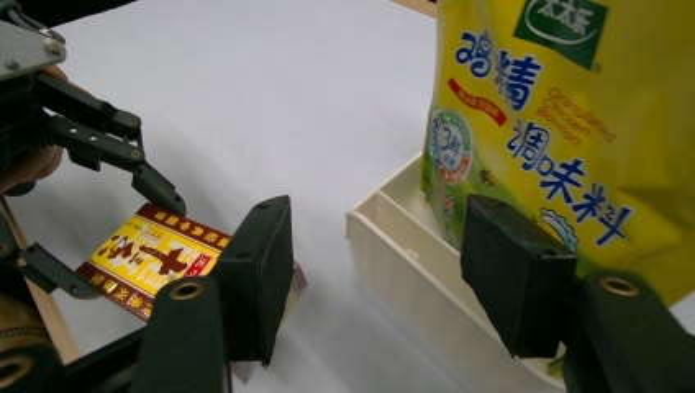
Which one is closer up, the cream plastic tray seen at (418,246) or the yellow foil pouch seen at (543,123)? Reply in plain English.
Closer: the yellow foil pouch

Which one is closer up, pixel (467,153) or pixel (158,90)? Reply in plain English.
Closer: pixel (467,153)

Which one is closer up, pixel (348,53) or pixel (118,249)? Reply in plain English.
Closer: pixel (118,249)

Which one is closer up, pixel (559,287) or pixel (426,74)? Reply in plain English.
Closer: pixel (559,287)

